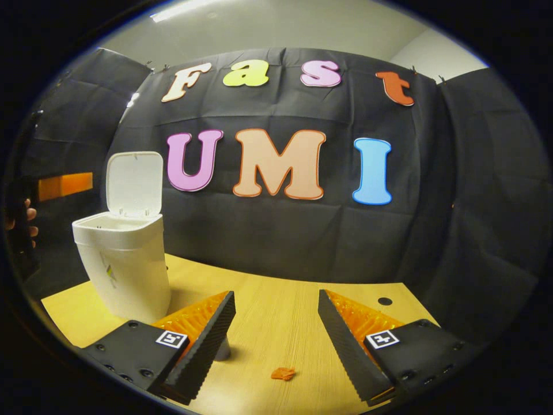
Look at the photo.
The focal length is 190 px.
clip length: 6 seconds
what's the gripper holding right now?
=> nothing, it's empty
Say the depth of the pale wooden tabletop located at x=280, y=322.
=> 0.413 metres
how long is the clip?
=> the clip is 6 seconds long.
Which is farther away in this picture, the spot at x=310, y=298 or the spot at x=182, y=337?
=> the spot at x=310, y=298
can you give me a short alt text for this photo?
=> fisheye view of a wooden table with a lidded bin, in front of a dark backdrop with large letters on it.
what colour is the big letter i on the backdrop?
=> the letter i is blue.
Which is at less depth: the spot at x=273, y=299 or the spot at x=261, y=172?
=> the spot at x=273, y=299
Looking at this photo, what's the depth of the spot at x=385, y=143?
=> 0.633 metres
